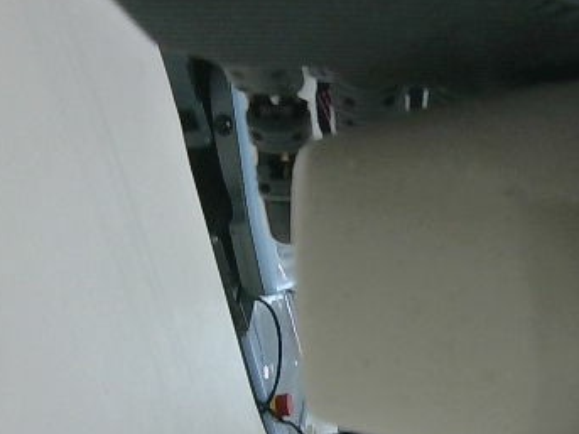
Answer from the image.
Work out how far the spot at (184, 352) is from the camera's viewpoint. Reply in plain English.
The estimated depth of the spot at (184, 352) from the camera is 20.3 inches.
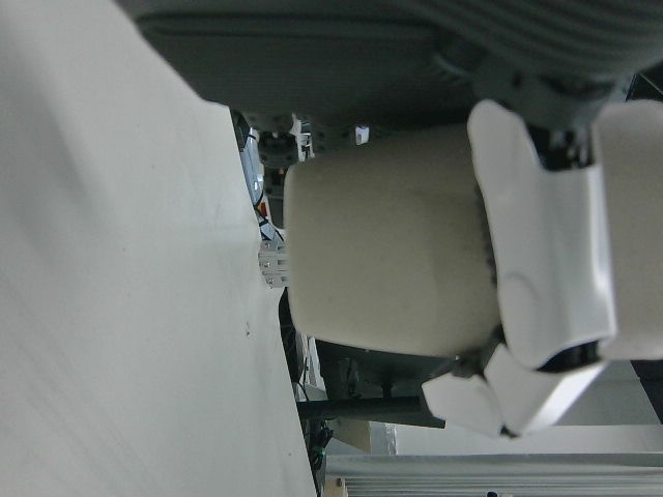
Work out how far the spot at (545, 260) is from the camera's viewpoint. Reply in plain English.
The estimated depth of the spot at (545, 260) from the camera is 3.0 inches.
